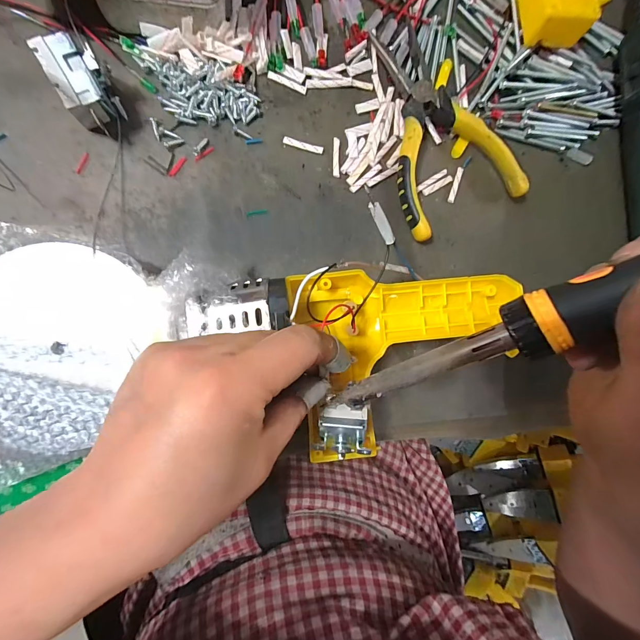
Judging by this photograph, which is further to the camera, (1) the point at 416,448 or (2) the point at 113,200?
(1) the point at 416,448

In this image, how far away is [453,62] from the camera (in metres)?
0.26

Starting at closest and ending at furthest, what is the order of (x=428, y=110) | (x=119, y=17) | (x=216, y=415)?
(x=216, y=415), (x=119, y=17), (x=428, y=110)

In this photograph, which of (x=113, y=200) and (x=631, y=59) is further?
(x=631, y=59)

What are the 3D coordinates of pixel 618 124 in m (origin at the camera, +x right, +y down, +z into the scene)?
(0.245, -0.161, 0.275)

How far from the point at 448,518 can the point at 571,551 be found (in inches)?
6.28

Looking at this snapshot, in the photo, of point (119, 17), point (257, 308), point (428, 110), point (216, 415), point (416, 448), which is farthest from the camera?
point (416, 448)

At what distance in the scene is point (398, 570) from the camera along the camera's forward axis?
9.15 inches

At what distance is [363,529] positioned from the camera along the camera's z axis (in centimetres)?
26.6

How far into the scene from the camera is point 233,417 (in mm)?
115

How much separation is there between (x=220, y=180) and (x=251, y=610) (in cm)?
27.2

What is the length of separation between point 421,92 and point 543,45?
11.5cm

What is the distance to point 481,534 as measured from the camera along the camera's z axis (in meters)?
0.93

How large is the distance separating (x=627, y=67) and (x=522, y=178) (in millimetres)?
128

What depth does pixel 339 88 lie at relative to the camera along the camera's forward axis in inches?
9.43

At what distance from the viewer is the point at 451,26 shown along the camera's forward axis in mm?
254

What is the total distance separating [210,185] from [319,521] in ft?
0.86

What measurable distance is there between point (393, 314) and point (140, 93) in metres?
0.22

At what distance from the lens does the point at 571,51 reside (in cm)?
26.4

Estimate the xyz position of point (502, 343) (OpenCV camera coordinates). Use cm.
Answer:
(7.3, 0.9, 13.3)

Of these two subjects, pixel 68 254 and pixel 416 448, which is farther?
pixel 416 448

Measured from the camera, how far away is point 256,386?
12.1cm

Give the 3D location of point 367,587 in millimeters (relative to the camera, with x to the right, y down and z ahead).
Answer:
(31, 175, 214)
